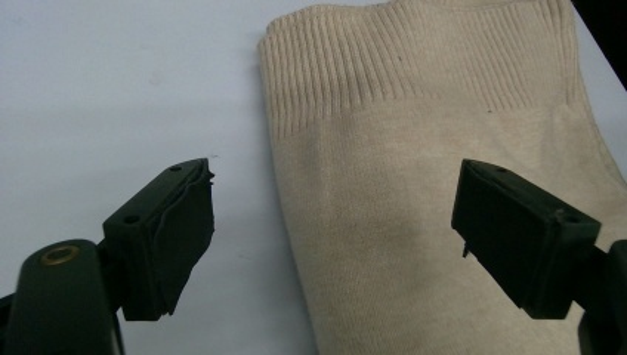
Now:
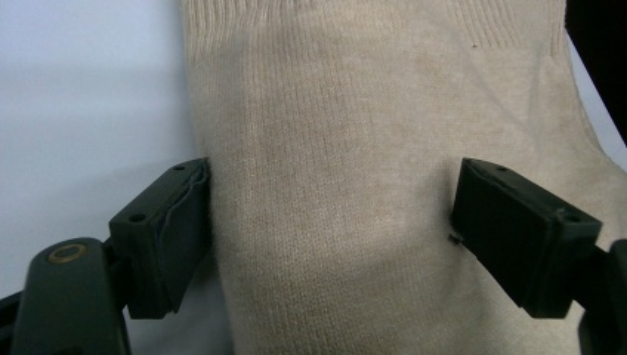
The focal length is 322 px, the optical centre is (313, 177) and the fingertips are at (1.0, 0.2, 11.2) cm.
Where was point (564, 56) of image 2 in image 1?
[580, 103]
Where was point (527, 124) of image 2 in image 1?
[539, 170]
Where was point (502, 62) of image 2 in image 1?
[514, 122]
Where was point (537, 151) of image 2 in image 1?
[554, 188]
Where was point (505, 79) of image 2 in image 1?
[517, 135]
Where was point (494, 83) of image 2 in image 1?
[508, 139]
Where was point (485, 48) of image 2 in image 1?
[499, 111]
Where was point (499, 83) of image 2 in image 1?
[512, 139]
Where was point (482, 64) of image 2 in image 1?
[497, 125]
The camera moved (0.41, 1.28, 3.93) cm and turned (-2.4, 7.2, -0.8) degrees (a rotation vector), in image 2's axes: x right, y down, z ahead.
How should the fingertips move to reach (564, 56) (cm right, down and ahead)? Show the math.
Same point in image 1: (580, 103)
Lens distortion: small
Corrected for the turn = (580, 103) rotated by (2.4, -7.2, 0.8) degrees = (521, 99)
Disparity in x = 521 − 564 = -43 px
Pixels from centre = 521 − 313 = 208 px
Depth = (focal length × move right − pixels from centre × move ahead) / disparity = (322 × 0.41 − 208 × 3.93) / (-43) = (132.02 − 817.44) / (-43) = -685.42 / (-43) = 15.9 cm
Right of the camera = (x − centre x) × depth / focal length = (564 − 313) × 15.9 / 322 = 12.4 cm
Down from the camera = (y − centre y) × depth / focal length = (56 − 177) × 15.9 / 322 = -6.0 cm
Offset = (right, down, depth) − fingertips = (12.4, -6.0, 15.9) − (1.0, 0.2, 11.2) = (11.4, -6.2, 4.7) cm
Between the fingers? no
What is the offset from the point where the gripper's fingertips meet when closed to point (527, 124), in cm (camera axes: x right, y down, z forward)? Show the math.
Same point in image 1: (539, 170)
Lens distortion: small
Corrected for the turn = (539, 170) rotated by (2.4, -7.2, 0.8) degrees = (484, 160)
Disparity in x = 484 − 527 = -43 px
Pixels from centre = 484 − 313 = 171 px
Depth = (focal length × move right − pixels from centre × move ahead) / disparity = (322 × 0.41 − 171 × 3.93) / (-43) = (132.02 − 672.03) / (-43) = -540.01 / (-43) = 12.6 cm
Right of the camera = (x − centre x) × depth / focal length = (527 − 313) × 12.6 / 322 = 8.4 cm
Down from the camera = (y − centre y) × depth / focal length = (124 − 177) × 12.6 / 322 = -2.1 cm
Offset = (right, down, depth) − fingertips = (8.4, -2.1, 12.6) − (1.0, 0.2, 11.2) = (7.4, -2.3, 1.4) cm
Between the fingers? no
